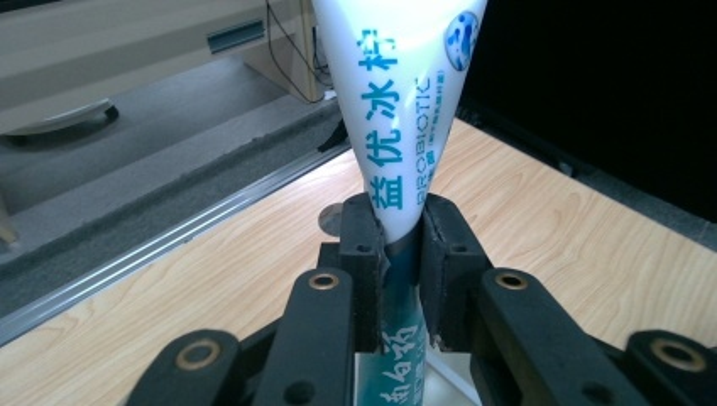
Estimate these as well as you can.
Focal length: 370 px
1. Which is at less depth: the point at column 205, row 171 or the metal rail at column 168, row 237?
metal rail at column 168, row 237
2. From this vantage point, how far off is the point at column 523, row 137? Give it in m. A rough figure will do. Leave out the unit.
1.38
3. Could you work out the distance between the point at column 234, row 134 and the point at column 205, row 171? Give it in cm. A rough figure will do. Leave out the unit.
22
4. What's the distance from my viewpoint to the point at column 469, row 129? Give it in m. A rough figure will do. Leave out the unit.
0.51
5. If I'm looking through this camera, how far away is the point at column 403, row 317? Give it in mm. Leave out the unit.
98
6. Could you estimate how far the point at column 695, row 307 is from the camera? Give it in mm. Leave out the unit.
327
